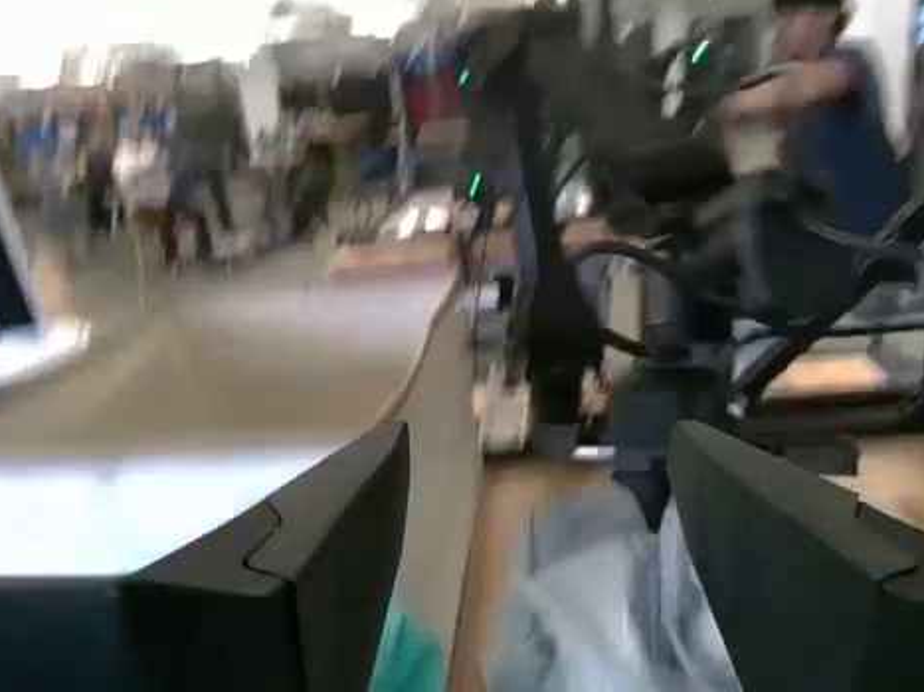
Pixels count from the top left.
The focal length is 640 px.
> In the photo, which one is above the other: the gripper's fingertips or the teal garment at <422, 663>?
The gripper's fingertips.
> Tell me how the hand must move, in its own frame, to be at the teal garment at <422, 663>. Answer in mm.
left: 47 / down: 218 / forward: 161
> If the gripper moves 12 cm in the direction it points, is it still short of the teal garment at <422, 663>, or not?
Yep.
